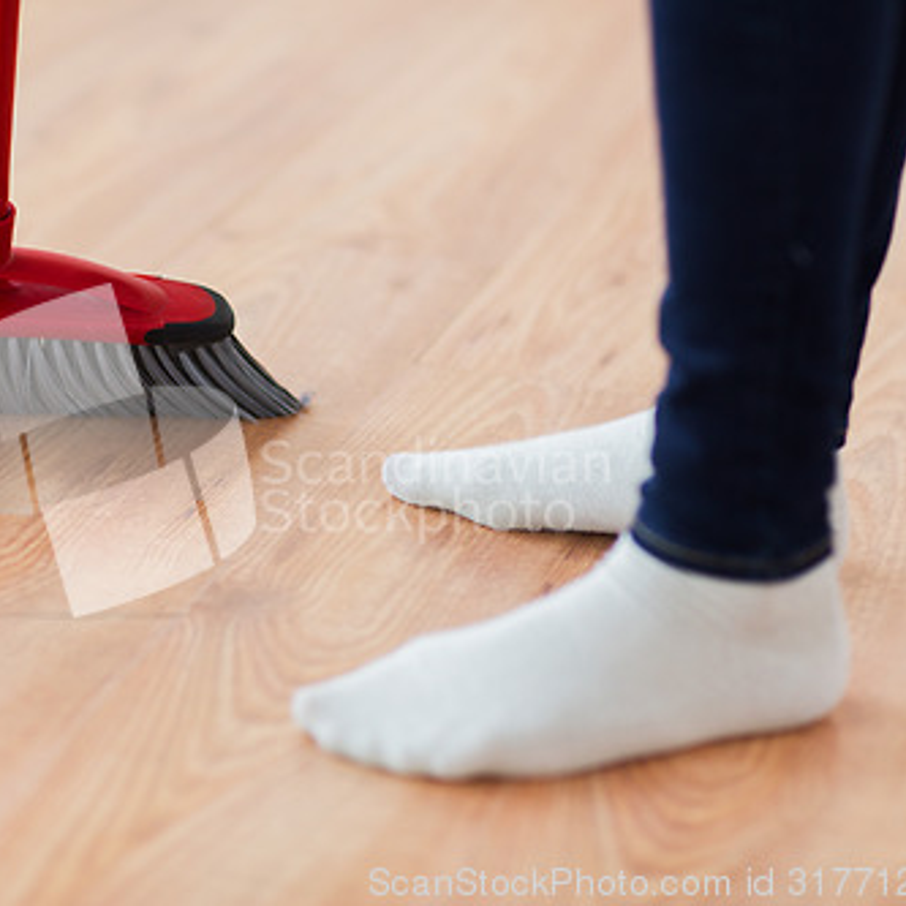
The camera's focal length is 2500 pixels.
the white sock seen at x=594, y=673 measured width:
7.8 cm
the white sock seen at x=594, y=673 max extent:
23.5 cm
distance camera to the white sock seen at x=594, y=673:
106.5 cm
